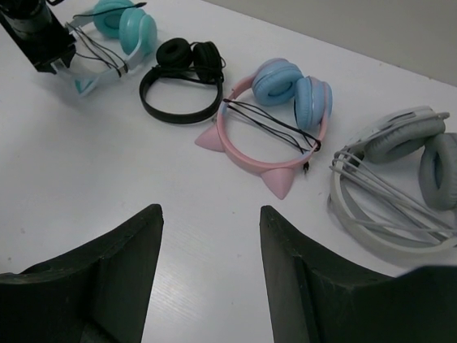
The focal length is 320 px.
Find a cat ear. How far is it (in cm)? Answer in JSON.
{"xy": [278, 180], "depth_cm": 47.8}
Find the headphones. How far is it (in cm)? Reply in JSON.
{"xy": [277, 82], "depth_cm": 51.8}
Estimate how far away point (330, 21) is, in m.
0.633
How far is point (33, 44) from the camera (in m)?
0.472
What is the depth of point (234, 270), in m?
0.426
